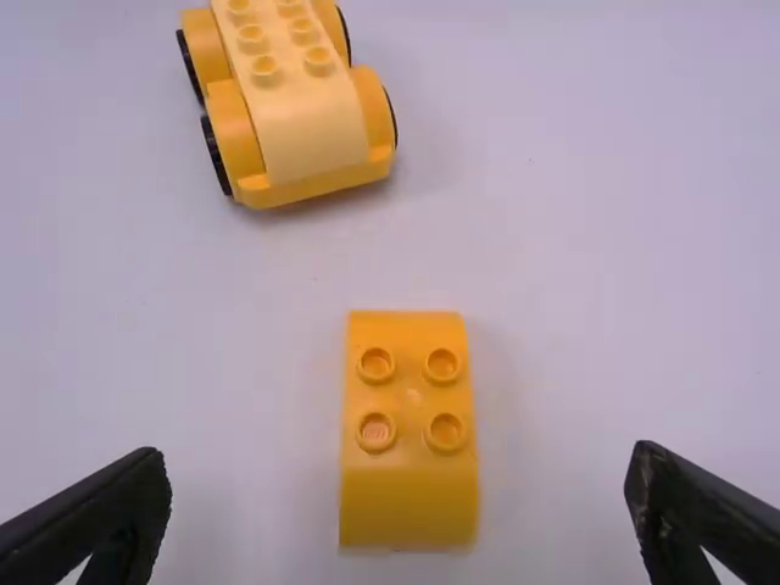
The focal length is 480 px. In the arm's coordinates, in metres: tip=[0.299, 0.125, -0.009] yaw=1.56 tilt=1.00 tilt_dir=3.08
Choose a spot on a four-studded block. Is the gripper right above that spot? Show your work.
Four-studded block: at (411, 429)
Where the gripper would land: (391, 482)
Offset right in the image: about 0.004 m
Offset up in the image: about 0.011 m
Image right, in the arm's axes = (cos(yaw), sin(yaw)) = (cos(1.56), sin(1.56)) = (0.011, 1.000)
Image up, in the arm's axes = (-sin(yaw), cos(yaw)) = (-1.000, 0.011)
Move = offset right * image right + offset up * image up = 0.004 * (0.011, 1.000) + 0.011 * (-1.000, 0.011) = (-0.011, 0.004) m
New position = tip + move = (0.299, 0.125) + (-0.011, 0.004) = (0.288, 0.129) m
Distance to move = sqrt((-0.011)^2 + 0.004^2) = 0.012 m
Lined up (within 0.02 m)? 0.012 < 0.02, so yes
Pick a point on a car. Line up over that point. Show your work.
Car: at (294, 99)
Where the gripper would land: (391, 482)
Offset right in the image: about -0.029 m
Offset up in the image: about 0.102 m
Image right, in the arm's axes = (cos(yaw), sin(yaw)) = (cos(1.56), sin(1.56)) = (0.011, 1.000)
Image up, in the arm's axes = (-sin(yaw), cos(yaw)) = (-1.000, 0.011)
Move = offset right * image right + offset up * image up = -0.029 * (0.011, 1.000) + 0.102 * (-1.000, 0.011) = (-0.102, -0.028) m
New position = tip + move = (0.299, 0.125) + (-0.102, -0.028) = (0.197, 0.097) m
Distance to move = sqrt((-0.102)^2 + (-0.028)^2) = 0.106 m
Lined up before moving (within 0.02 m)? 0.106 >= 0.02, so no
